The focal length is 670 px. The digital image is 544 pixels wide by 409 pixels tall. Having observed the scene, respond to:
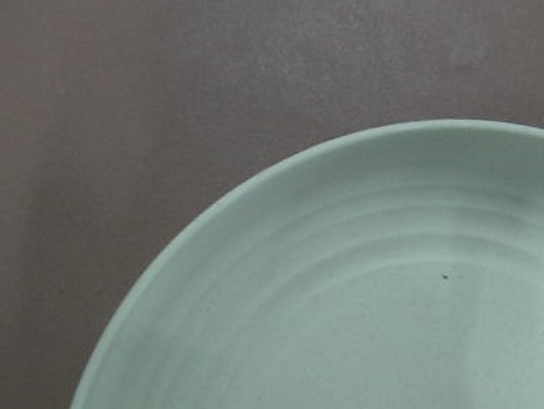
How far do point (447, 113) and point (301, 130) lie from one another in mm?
49

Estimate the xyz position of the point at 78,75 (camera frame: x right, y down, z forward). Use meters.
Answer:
(-0.062, -0.041, 0.214)

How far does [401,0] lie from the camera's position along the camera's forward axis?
22.8 centimetres

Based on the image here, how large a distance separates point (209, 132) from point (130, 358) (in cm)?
7.6

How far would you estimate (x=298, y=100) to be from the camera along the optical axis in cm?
22.1

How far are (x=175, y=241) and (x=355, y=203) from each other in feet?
0.187

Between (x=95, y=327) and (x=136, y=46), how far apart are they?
0.091 m

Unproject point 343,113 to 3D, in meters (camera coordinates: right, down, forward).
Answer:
(0.023, -0.030, 0.222)

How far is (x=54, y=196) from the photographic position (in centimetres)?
21.0

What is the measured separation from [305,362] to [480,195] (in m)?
0.075

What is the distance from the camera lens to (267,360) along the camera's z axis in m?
0.203

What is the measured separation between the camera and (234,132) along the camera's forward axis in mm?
218

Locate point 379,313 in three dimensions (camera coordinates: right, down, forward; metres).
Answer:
(0.034, 0.034, 0.211)

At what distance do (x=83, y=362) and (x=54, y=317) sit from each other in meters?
0.017

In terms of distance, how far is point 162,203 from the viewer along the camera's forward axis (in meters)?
0.213

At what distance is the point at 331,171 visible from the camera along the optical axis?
0.196 meters

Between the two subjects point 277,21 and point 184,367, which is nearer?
point 184,367

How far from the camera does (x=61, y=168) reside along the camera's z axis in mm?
211

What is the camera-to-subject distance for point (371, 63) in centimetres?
22.5
